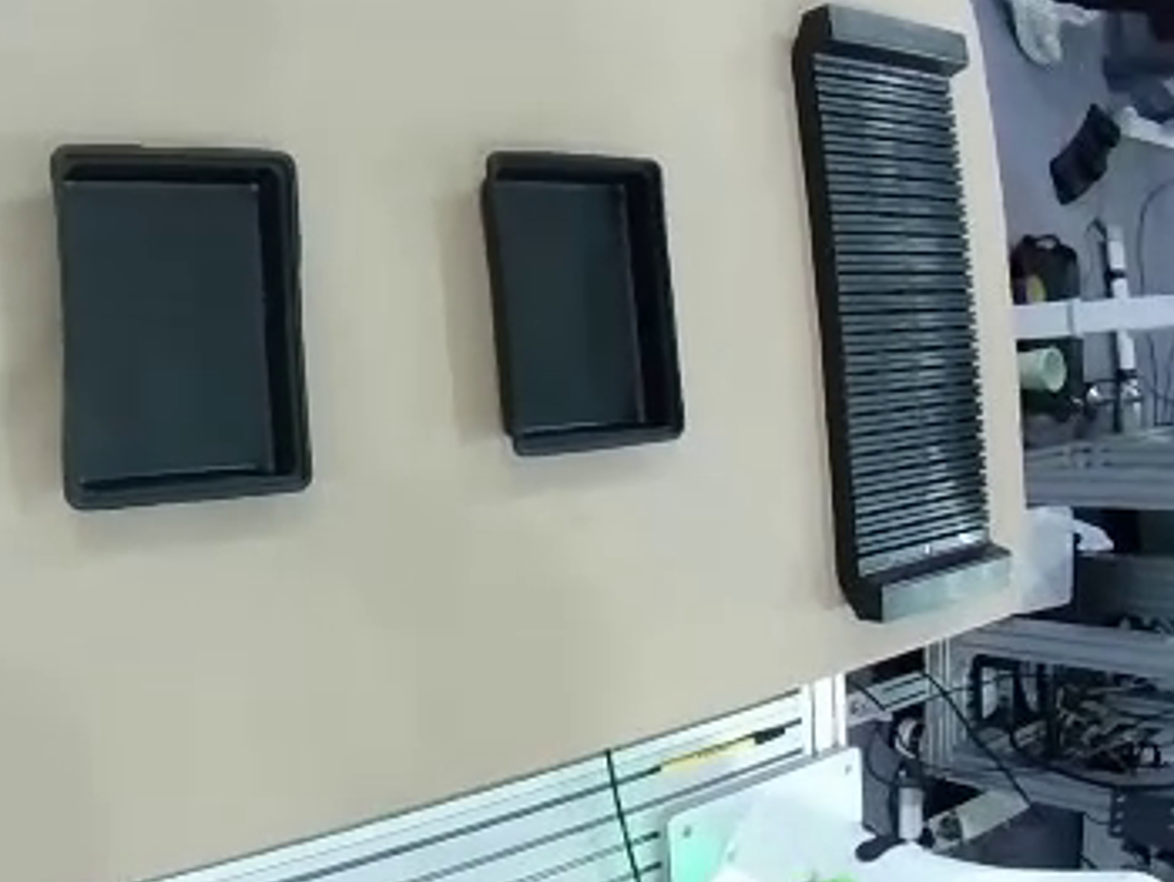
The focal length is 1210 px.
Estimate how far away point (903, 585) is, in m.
0.905
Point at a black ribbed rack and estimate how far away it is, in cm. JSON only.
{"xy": [870, 75], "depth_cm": 88.7}
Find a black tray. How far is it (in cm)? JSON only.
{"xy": [182, 370], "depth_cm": 65.5}
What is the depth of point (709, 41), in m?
0.830
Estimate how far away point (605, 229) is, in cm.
79.3
